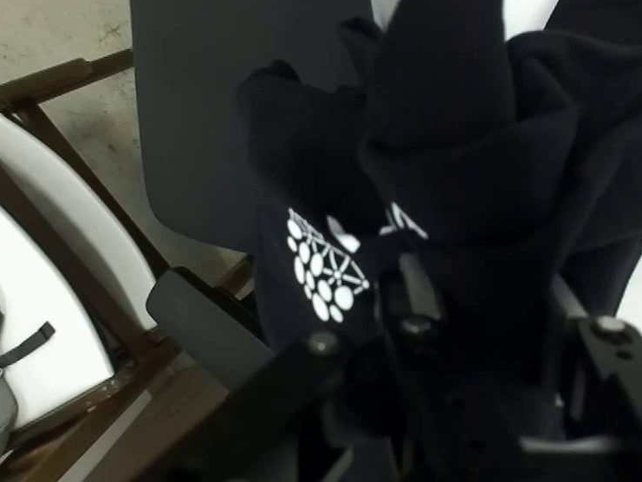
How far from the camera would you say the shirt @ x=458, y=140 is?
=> The shirt @ x=458, y=140 sits about 6.1 in away.
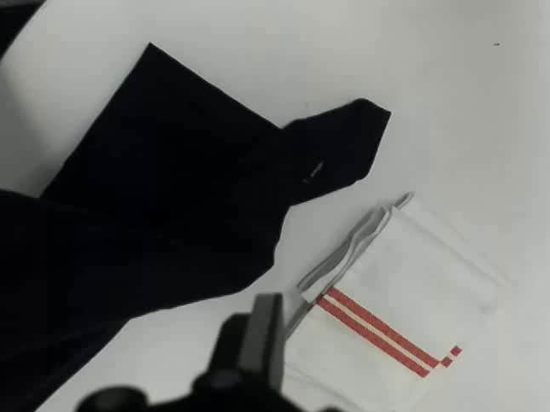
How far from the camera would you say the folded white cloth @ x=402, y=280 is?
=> The folded white cloth @ x=402, y=280 sits about 21.5 in away.
